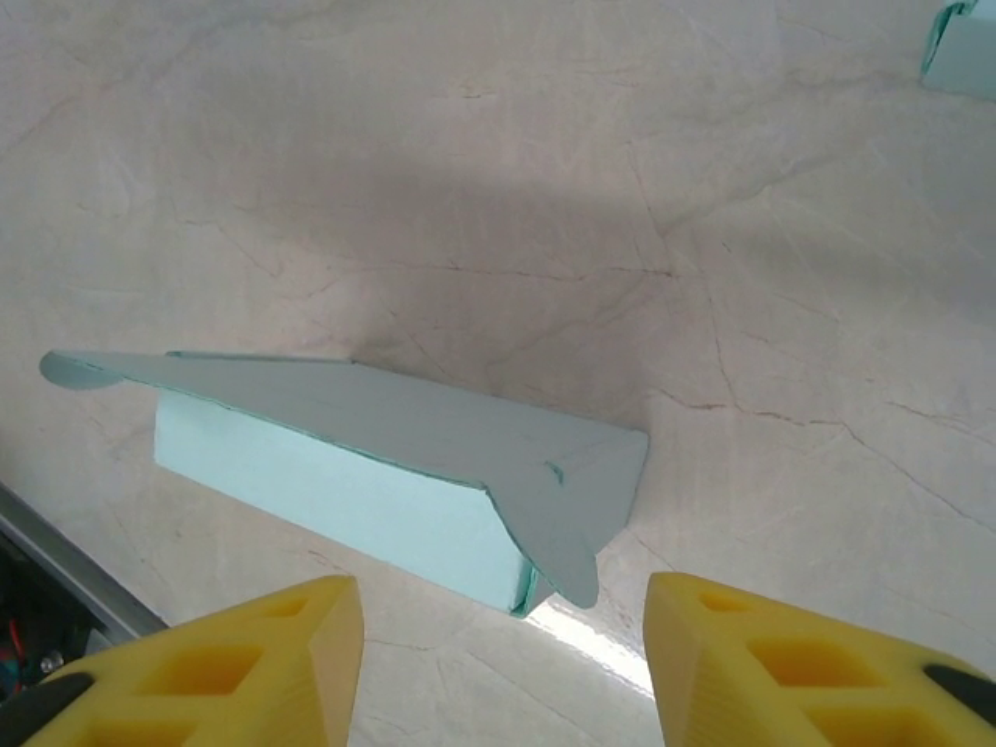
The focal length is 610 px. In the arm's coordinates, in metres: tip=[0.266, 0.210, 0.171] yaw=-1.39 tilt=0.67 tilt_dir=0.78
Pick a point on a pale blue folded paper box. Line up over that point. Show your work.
Pale blue folded paper box: pixel (358, 506)
Where the gripper would land: (665, 493)
Error right in the image ≈ -0.071 m
Error up in the image ≈ 0.004 m
Image right, in the arm's axes = (cos(yaw), sin(yaw)) = (cos(-1.39), sin(-1.39)) = (0.180, -0.984)
Image up, in the arm's axes = (-sin(yaw), cos(yaw)) = (0.984, 0.180)
Move = error right × image right + error up × image up = -0.071 × (0.180, -0.984) + 0.004 × (0.984, 0.180) = (-0.009, 0.071) m
Target = tip + move = (0.266, 0.210) + (-0.009, 0.071) = (0.257, 0.281) m
Distance to move = √((-0.009)² + 0.071²) = 0.072 m
Already lined up (within 0.02 m)? 0.072 ≥ 0.02, so no
